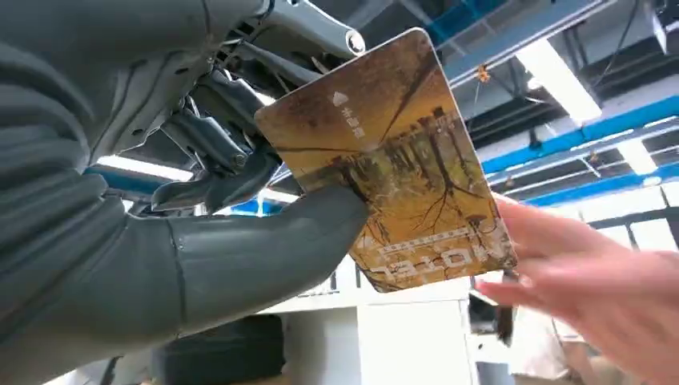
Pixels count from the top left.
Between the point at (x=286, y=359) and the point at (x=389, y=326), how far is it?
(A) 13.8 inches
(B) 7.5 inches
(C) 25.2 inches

(A)

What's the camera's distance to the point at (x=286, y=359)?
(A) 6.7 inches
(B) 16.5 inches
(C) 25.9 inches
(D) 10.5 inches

(C)

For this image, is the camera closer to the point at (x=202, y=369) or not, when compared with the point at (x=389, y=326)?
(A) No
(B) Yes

(A)

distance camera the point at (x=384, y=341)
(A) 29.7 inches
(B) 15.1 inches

(B)

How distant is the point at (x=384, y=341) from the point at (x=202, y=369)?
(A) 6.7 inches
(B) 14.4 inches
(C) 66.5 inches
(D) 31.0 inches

(B)

